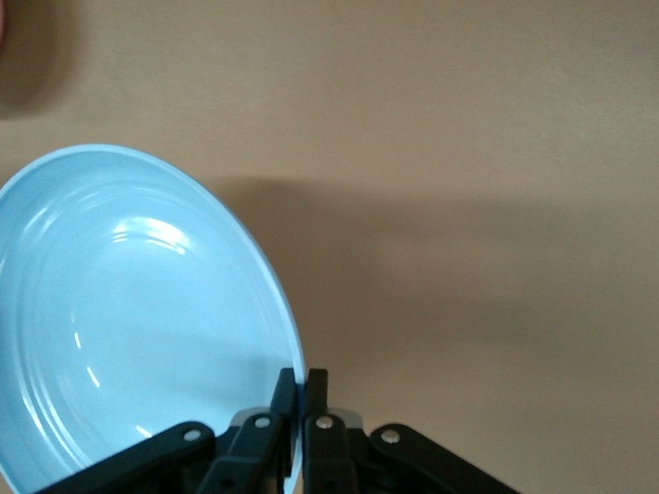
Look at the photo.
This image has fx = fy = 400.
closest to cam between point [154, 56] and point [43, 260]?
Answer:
Point [43, 260].
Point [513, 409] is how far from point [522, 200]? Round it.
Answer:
0.18 m.
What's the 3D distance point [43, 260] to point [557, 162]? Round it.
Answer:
0.33 m.
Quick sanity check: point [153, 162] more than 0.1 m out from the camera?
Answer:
Yes.
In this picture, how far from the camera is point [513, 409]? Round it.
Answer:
0.35 m.
